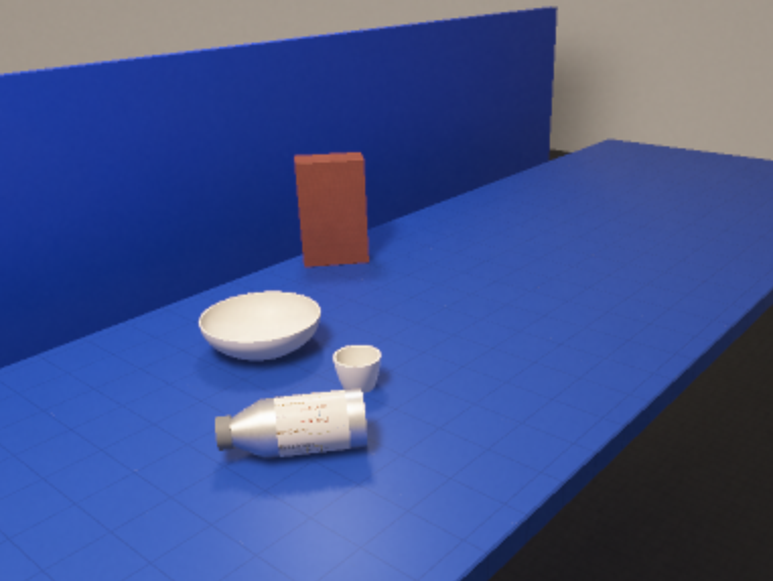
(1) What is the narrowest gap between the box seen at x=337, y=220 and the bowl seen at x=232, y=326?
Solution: 18.8 centimetres
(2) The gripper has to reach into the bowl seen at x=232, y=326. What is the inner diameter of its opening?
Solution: 13.2 centimetres
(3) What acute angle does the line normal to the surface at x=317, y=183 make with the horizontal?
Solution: 0 degrees
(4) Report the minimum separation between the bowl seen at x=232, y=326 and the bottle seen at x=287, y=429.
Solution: 12.2 centimetres
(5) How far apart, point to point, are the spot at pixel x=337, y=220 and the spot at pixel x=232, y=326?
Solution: 26.1 centimetres
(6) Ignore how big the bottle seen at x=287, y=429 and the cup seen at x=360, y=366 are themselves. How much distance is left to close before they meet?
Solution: 5.5 centimetres
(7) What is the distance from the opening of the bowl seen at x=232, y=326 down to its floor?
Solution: 3.7 centimetres
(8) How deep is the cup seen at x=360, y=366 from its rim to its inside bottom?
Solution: 2.9 centimetres
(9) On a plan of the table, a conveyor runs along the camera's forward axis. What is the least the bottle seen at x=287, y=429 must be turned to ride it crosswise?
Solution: 8 degrees
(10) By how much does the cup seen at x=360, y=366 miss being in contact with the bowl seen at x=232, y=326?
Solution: 5.6 centimetres
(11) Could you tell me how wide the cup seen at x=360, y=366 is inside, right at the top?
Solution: 4.5 centimetres
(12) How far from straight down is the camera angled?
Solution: 67 degrees
